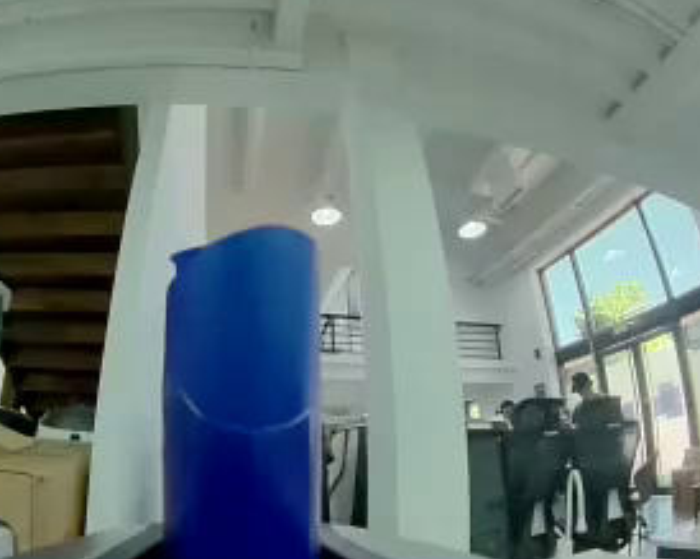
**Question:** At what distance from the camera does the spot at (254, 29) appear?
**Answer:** 1.56 m

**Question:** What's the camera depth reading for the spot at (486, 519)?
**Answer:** 1.29 m

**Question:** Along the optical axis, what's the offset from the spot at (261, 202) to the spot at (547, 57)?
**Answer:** -3.59 m

